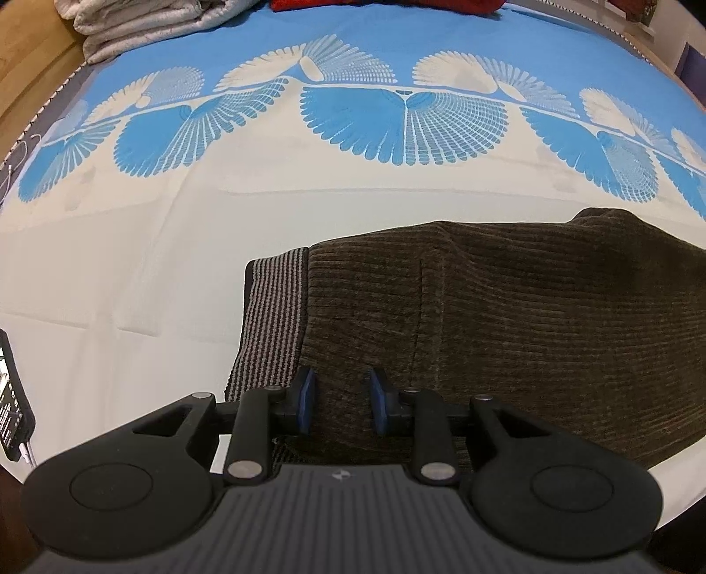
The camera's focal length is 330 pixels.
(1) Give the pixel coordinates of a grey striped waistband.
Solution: (274,318)
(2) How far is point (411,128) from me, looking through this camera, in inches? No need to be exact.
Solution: 13 in.
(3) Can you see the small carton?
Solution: No.
